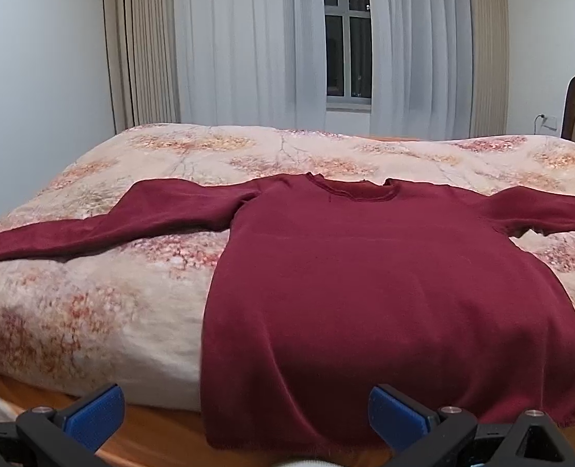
- From where this photo was taken, how far away is the bed at (160,448)? Reply in plain English.
- That's 29.3 cm.
- Give me the range from the camera to the spot at (496,227). Reply in plain English.
- I'd estimate 52.8 cm.
- Which is the far one, the spot at (282,46) or the dark red sweater at (372,298)? Reply in plain English.
- The spot at (282,46) is deeper.
- I'd like to know the distance between the bed at (160,448) and the spot at (330,224). Reply in plain English.
- My estimate is 32.7 cm.
- is the quilt at (78,308) nearer to camera compared to the spot at (200,82)
- yes
